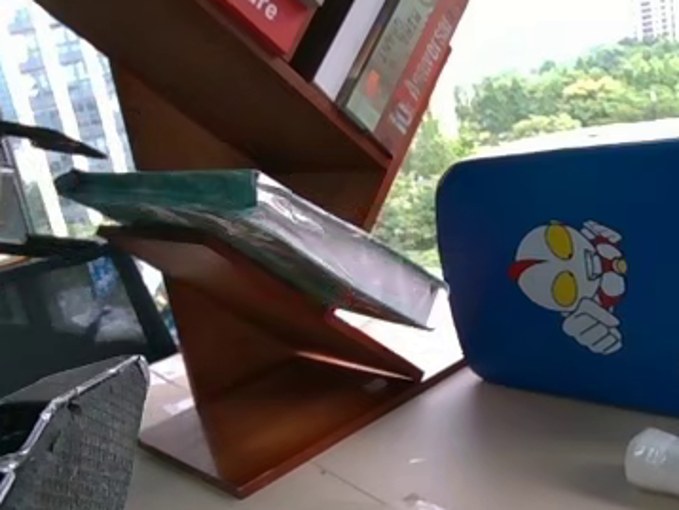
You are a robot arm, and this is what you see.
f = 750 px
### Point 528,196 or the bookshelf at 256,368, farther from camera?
The bookshelf at 256,368 is farther.

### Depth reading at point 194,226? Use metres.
Roughly 0.423 m from the viewpoint.

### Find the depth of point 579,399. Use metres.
Looks like 0.450 m.

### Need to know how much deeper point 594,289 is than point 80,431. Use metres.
0.345 m.

